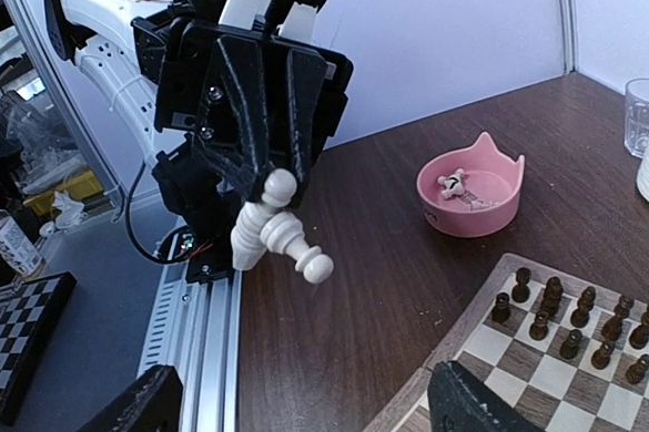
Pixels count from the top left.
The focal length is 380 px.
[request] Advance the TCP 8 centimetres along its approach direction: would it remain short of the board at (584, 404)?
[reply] Nope.
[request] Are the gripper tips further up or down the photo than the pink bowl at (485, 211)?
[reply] The gripper tips are further down in the photo.
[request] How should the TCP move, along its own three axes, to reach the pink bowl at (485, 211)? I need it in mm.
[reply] It's 192 millimetres right, 82 millimetres down and 260 millimetres forward in the gripper's frame.
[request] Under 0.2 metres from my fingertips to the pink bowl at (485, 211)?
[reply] Nope.
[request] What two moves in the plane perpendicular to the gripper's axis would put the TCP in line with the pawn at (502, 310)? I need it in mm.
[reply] In the gripper's frame, pointing the fingers straight at the pawn at (502, 310) calls for a shift of 162 millimetres right and 112 millimetres down.
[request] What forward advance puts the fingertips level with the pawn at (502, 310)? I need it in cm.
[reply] Approximately 14 centimetres.
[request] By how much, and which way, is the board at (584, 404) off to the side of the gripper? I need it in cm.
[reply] Around 20 centimetres right.
